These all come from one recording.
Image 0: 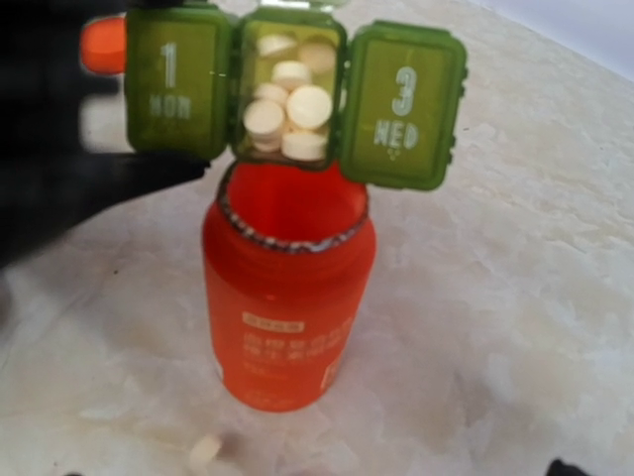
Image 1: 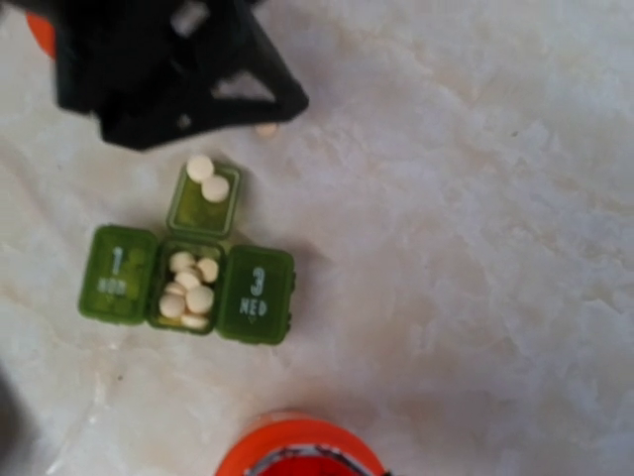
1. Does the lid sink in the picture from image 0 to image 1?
yes
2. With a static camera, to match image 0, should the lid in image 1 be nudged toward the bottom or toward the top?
toward the top
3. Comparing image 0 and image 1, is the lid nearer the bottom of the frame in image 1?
yes
